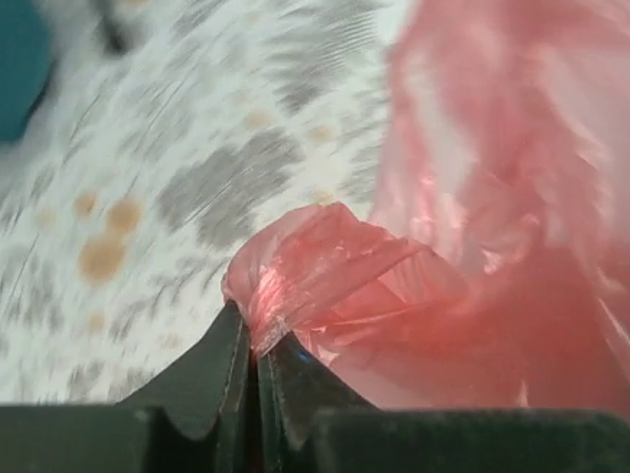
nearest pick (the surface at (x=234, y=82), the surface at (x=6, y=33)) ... The surface at (x=6, y=33)
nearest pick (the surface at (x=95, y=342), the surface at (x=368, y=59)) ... The surface at (x=95, y=342)
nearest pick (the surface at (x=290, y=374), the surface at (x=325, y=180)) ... The surface at (x=290, y=374)
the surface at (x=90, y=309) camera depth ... 0.446 m
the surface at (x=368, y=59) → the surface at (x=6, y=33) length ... 0.304 m
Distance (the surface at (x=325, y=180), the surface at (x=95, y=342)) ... 0.227 m
